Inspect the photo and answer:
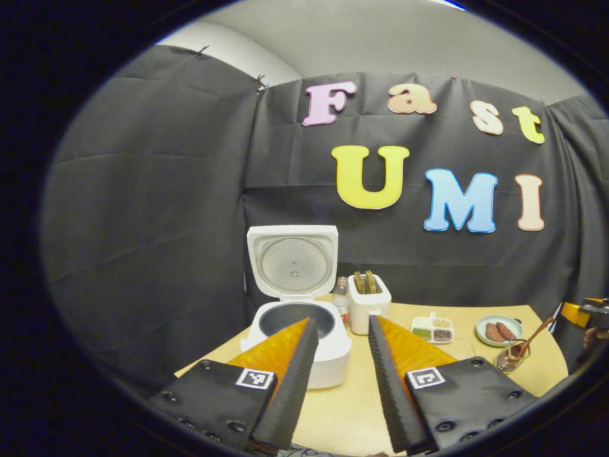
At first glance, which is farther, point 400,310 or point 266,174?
point 266,174

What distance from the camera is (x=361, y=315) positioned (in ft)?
1.992

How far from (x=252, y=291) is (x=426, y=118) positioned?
1.445 meters

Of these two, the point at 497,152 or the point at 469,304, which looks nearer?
the point at 497,152

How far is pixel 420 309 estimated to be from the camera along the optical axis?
734 millimetres

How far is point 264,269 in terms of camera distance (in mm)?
583

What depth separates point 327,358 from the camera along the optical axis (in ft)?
1.051

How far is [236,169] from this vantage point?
106.7 centimetres

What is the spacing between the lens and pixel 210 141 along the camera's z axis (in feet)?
2.915

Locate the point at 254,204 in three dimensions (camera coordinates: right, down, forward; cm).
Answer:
(-28.5, -15.1, 111.5)

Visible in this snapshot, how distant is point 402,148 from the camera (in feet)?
2.518

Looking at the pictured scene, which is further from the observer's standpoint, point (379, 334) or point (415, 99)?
point (415, 99)

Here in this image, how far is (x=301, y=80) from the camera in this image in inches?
37.18

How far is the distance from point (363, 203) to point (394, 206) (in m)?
0.141

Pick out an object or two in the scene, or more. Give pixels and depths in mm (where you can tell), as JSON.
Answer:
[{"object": "holder", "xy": [508, 362]}, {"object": "rice cooker", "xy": [332, 357], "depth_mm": 321}]

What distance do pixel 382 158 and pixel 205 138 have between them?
0.889 meters

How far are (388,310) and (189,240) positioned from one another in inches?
35.61

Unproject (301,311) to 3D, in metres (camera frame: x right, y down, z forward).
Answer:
(-0.020, 0.296, 0.588)
